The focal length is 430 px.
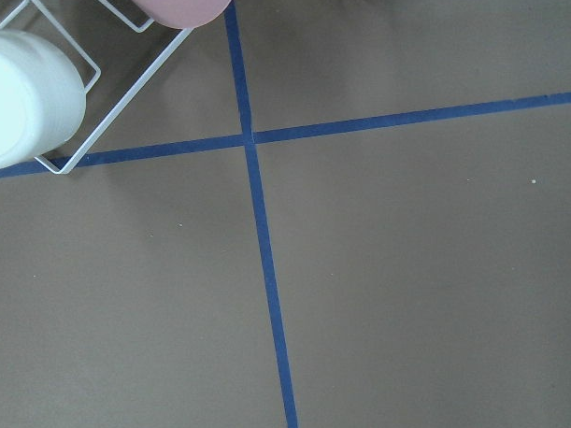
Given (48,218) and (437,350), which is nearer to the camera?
(48,218)

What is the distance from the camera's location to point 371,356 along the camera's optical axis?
0.387m

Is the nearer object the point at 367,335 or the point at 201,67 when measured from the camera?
the point at 201,67

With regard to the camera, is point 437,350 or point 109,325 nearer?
point 109,325

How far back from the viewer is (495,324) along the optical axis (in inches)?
15.48

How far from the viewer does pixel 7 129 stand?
206 mm

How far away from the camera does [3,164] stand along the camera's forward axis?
0.214 metres

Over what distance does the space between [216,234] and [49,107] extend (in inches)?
6.76

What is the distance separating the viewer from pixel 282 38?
0.359 meters

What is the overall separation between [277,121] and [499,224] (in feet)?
0.712

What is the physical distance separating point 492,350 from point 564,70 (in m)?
0.258

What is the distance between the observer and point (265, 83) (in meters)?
0.361

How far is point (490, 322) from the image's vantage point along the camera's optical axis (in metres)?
0.393

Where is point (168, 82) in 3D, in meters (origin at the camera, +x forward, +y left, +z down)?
(0.355, 0.095, -0.107)

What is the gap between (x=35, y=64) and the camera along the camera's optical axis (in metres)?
0.223

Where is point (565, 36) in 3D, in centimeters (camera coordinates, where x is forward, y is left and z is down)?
(37.7, -24.5, -15.5)

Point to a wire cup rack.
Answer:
[110, 121]

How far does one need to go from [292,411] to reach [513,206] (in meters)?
0.268
